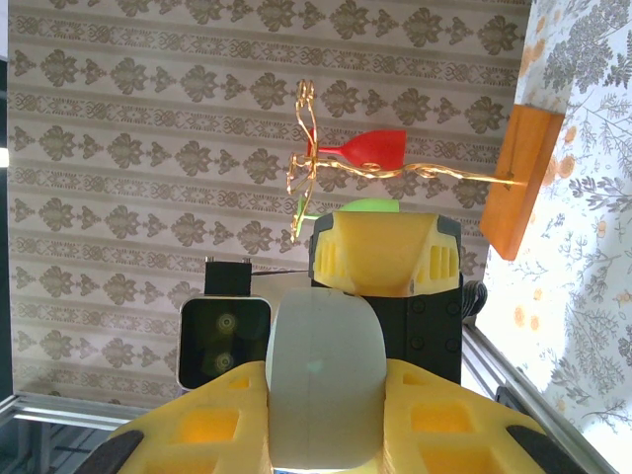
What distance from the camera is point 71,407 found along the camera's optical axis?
83.9cm

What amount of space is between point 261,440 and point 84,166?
858 mm

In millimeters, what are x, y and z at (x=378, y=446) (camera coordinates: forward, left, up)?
(81, -13, -44)

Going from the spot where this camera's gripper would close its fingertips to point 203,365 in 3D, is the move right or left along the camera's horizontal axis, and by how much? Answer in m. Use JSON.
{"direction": "left", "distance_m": 0.052}

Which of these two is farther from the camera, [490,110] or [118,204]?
[118,204]

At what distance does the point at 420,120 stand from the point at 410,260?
0.678 meters

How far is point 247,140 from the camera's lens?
0.748 metres

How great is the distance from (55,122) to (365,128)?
61.6 cm

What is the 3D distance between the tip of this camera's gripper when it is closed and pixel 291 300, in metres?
0.021

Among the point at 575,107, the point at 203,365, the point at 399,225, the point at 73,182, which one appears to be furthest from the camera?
the point at 73,182

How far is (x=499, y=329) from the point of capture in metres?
0.599

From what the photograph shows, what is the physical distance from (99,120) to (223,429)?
0.850 meters

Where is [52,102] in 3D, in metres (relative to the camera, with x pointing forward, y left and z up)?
(0.755, 0.527, 0.266)

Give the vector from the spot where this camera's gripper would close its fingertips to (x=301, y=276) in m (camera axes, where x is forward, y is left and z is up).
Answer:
(0.108, 0.010, 0.015)

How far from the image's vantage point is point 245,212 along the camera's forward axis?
2.519 feet

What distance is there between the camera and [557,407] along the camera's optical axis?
43.4 centimetres

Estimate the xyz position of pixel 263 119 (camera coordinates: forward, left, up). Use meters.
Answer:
(0.741, 0.107, 0.224)

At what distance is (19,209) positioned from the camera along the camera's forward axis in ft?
2.594

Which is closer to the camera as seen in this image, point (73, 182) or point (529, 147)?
point (529, 147)

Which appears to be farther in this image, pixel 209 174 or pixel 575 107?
pixel 209 174

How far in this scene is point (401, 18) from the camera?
703 mm

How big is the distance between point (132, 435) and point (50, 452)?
4.126m

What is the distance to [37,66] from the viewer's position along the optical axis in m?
0.747

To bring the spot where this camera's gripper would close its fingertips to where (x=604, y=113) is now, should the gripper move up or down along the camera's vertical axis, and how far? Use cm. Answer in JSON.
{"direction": "up", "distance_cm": 16.9}

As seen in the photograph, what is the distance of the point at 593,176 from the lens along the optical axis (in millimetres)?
417

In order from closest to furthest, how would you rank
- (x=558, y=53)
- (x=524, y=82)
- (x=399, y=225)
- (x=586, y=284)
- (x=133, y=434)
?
(x=133, y=434) → (x=399, y=225) → (x=586, y=284) → (x=558, y=53) → (x=524, y=82)

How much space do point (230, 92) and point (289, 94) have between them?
114mm
